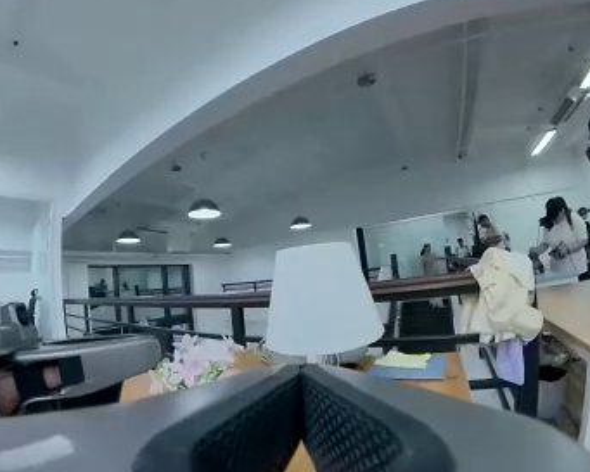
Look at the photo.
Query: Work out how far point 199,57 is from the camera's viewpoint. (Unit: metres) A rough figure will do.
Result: 1.54 m
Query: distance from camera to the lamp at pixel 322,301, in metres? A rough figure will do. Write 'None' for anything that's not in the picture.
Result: 0.38 m
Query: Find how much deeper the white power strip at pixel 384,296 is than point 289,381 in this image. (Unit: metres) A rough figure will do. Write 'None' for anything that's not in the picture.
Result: None
